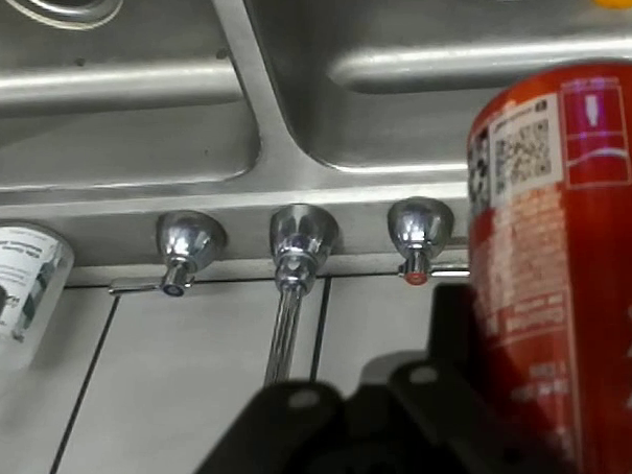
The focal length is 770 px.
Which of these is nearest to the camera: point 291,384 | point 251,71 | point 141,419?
point 291,384

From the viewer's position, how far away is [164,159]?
66.8cm

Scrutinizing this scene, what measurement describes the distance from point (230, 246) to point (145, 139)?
114mm

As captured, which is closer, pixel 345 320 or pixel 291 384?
pixel 291 384

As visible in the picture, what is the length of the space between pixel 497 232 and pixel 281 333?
513mm

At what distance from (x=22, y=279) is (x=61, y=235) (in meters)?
0.056

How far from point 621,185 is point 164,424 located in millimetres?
551

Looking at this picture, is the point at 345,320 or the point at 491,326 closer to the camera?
the point at 491,326

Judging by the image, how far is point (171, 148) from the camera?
674 mm

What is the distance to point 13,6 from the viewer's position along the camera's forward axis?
689 millimetres

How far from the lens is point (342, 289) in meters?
0.683

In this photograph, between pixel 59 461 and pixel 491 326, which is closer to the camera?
pixel 491 326

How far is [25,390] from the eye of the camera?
684mm

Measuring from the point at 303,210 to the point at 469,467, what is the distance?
54.5cm

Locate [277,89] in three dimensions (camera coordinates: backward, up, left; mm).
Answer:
(-573, 107, 26)

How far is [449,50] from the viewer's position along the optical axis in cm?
64.9

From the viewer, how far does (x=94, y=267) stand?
2.408 ft

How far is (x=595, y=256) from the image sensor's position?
0.126 meters

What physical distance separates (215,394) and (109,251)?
6.54 inches

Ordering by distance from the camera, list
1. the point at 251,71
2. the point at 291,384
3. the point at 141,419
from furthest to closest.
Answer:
1. the point at 141,419
2. the point at 251,71
3. the point at 291,384

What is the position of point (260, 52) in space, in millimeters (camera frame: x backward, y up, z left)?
(-549, 128, 36)

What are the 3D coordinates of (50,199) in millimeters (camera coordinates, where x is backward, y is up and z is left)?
(-670, 30, 209)

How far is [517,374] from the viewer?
127mm
